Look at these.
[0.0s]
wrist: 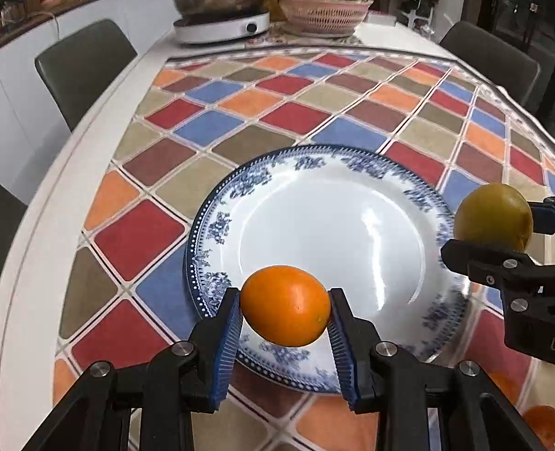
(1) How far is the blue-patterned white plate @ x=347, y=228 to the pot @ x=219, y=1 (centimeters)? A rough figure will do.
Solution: Around 59 centimetres.
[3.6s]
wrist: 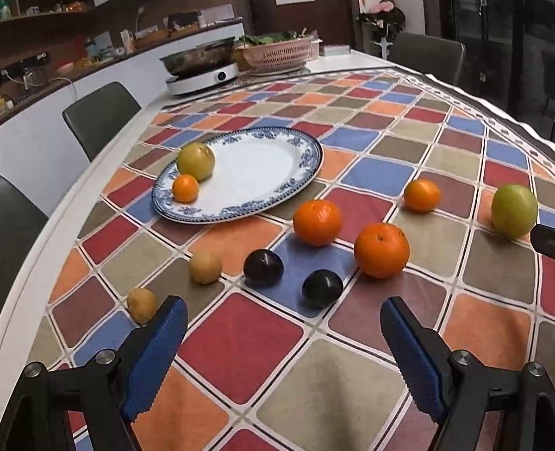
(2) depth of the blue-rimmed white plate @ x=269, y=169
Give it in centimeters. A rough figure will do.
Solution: Around 34 centimetres.
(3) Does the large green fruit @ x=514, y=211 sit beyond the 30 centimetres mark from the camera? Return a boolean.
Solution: False
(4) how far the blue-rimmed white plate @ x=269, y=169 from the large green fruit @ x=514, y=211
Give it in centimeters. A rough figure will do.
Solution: Around 27 centimetres.
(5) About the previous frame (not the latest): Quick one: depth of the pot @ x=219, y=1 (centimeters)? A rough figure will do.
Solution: Around 48 centimetres.
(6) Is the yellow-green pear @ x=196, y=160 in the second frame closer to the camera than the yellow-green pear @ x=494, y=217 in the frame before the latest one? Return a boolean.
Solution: False
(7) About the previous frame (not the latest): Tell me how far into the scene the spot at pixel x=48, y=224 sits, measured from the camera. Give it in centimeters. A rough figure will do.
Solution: Around 24 centimetres.
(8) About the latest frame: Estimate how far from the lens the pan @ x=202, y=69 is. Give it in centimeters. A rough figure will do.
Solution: Around 76 centimetres.
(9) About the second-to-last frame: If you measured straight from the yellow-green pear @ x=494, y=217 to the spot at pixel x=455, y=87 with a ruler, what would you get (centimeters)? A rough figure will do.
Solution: Around 47 centimetres.
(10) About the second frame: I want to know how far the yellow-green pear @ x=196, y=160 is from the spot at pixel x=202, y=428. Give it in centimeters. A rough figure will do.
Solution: Around 28 centimetres.
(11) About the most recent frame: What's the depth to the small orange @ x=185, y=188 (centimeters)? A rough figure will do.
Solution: Around 30 centimetres.
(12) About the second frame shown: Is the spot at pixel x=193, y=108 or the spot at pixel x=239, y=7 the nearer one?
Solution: The spot at pixel x=193, y=108.
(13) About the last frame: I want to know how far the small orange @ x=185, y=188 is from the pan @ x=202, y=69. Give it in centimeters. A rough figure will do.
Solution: Around 65 centimetres.
